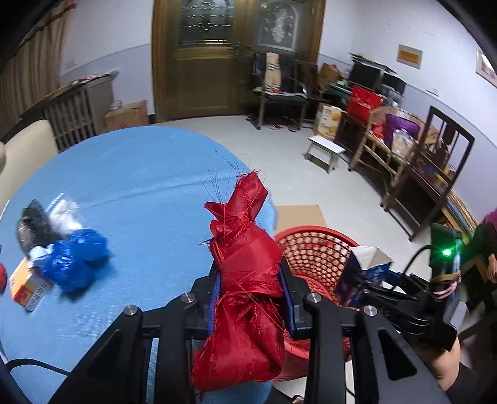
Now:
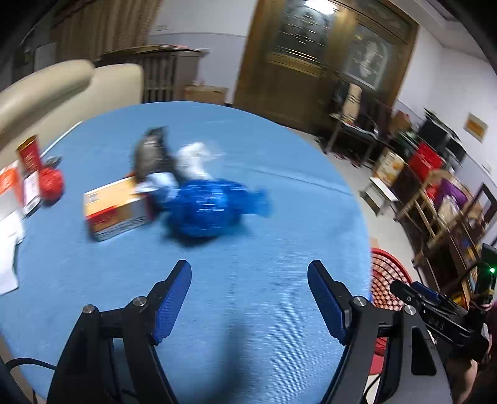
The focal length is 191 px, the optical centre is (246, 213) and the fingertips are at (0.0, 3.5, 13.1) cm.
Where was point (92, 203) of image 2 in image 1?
[13, 286]
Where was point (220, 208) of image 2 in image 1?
[69, 264]
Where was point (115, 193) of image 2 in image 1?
[21, 273]
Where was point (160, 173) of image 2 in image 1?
[34, 248]
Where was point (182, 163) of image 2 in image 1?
[54, 226]
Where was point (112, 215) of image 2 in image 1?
[25, 291]
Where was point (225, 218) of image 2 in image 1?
[82, 268]
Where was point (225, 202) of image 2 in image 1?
[73, 256]
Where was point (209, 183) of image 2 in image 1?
[63, 243]
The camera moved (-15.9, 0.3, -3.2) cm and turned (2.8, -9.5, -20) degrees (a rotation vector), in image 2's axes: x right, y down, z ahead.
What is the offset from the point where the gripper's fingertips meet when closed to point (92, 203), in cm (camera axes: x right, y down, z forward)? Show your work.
Match in image 1: (13, 286)
Lens distortion: too large to triangulate
Depth ≈ 17.2 cm
Right of the camera ≈ -18.4 cm
Down from the camera ≈ -1.2 cm
Offset = (right, down, depth) − fingertips = (-18.4, -1.2, 17.2) − (0.0, 3.5, 13.1) = (-18.4, -4.7, 4.1) cm
Is that point where the fingertips would close? no
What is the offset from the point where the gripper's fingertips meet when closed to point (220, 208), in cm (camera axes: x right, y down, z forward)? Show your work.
Match in image 1: (69, 264)
Lens distortion: too large to triangulate
Depth ≈ 20.3 cm
Right of the camera = (x − centre x) × depth ÷ focal length = (220 − 246) × 20.3 ÷ 191 = -2.8 cm
Down from the camera = (y − centre y) × depth ÷ focal length = (208 − 213) × 20.3 ÷ 191 = -0.5 cm
Offset = (right, down, depth) − fingertips = (-2.8, -0.5, 20.3) − (0.0, 3.5, 13.1) = (-2.8, -4.0, 7.2) cm
Is that point where the fingertips would close? no
